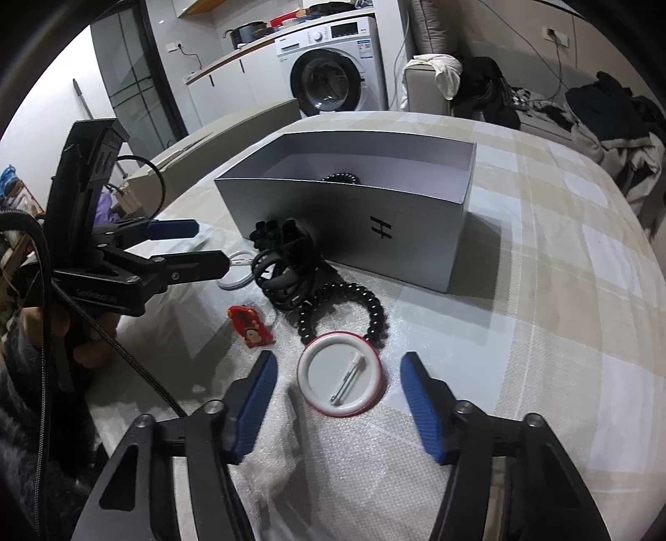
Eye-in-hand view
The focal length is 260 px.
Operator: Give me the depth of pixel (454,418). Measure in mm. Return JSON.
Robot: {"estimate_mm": 68}
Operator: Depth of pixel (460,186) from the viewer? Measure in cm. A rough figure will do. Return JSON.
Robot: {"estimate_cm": 18}
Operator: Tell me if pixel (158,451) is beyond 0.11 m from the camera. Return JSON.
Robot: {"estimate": false}
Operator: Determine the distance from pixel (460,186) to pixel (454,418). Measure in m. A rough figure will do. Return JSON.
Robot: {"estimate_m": 0.18}
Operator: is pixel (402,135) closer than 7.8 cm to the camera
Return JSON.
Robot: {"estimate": false}
